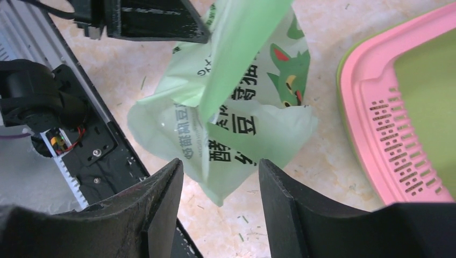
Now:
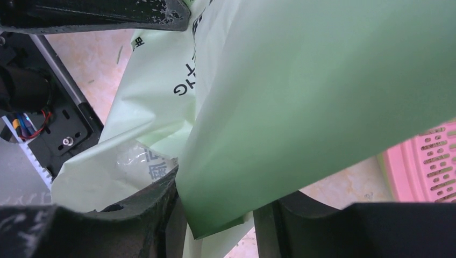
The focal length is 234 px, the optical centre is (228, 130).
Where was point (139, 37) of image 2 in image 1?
[177, 47]
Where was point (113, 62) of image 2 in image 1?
[138, 88]
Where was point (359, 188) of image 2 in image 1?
[344, 181]
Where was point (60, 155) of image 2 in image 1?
[88, 165]
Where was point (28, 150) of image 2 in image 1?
[61, 163]
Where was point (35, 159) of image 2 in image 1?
[66, 171]
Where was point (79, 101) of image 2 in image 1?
[108, 120]
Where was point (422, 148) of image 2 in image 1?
[377, 129]
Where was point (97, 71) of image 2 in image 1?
[124, 96]
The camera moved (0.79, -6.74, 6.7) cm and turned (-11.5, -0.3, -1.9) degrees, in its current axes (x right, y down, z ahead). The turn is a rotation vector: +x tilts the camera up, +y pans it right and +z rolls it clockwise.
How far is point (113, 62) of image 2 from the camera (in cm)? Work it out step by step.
In image 1: (138, 88)
Lens distortion: small
Corrected for the turn = (138, 88) rotated by (11.5, 0.3, 1.9) degrees = (136, 34)
Parallax in y = 34 - 62 = -28 px
Pixels from centre = 34 - 130 = -96 px
Depth = (focal length * move down - pixels from centre * move ahead) / parallax = (234 * (-6.74) - (-96) * 6.7) / (-28) = (-1577.16 - (-643.2)) / (-28) = -933.96 / (-28) = 33.4 cm
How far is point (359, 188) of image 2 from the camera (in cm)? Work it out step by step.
In image 1: (344, 181)
Lens distortion: small
Corrected for the turn = (344, 181) rotated by (11.5, 0.3, 1.9) degrees = (342, 137)
Parallax in y = 137 - 188 = -51 px
Pixels from centre = 137 - 130 = 7 px
Depth = (focal length * move down - pixels from centre * move ahead) / parallax = (234 * (-6.74) - 7 * 6.7) / (-51) = (-1577.16 - 46.9) / (-51) = -1624.06 / (-51) = 31.8 cm
